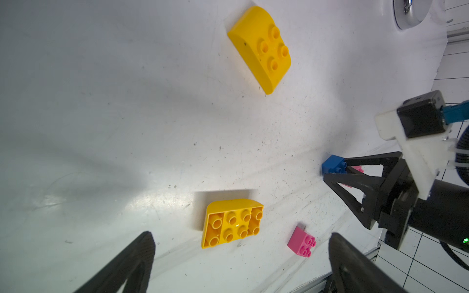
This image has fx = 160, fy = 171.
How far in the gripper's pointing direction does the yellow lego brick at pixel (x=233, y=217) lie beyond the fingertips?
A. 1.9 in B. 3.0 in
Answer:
A.
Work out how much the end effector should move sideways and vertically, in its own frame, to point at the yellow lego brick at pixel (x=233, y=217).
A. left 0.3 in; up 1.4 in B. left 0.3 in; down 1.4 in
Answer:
B.
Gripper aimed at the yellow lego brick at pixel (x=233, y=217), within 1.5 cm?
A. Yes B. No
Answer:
B.
